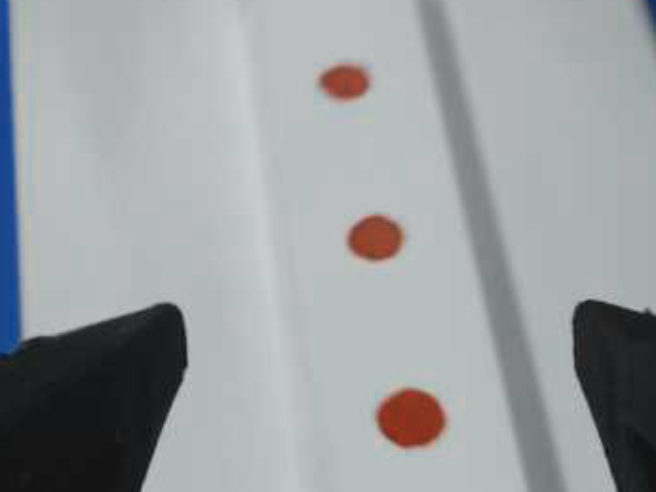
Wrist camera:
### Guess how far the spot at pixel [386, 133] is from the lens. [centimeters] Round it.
39 cm

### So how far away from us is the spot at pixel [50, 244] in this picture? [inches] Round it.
16 in

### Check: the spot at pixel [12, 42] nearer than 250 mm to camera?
no

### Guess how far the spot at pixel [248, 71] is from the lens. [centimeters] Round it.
43 cm

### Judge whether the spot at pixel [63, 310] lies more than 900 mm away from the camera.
no

